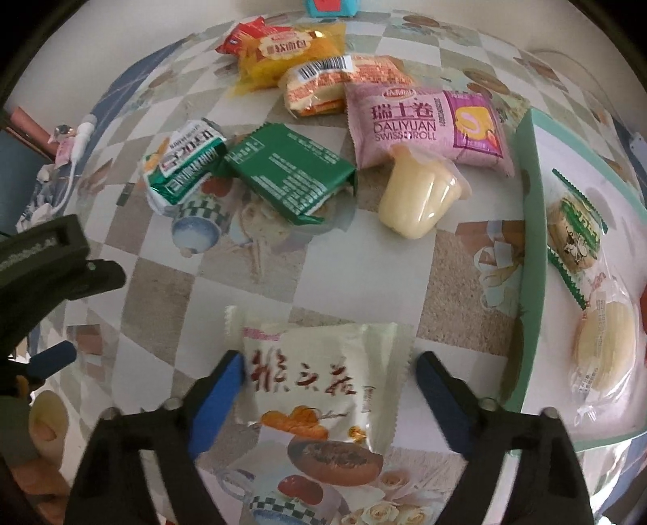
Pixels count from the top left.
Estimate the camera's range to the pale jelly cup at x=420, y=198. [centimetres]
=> 10.2 centimetres
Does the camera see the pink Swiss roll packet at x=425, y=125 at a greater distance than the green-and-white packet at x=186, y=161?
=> nope
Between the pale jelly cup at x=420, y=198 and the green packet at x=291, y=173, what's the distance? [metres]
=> 0.064 metres
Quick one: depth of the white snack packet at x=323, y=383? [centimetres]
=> 10.7 centimetres
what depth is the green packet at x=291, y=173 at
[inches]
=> 4.6 inches
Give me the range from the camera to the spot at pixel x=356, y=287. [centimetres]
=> 12.9 centimetres
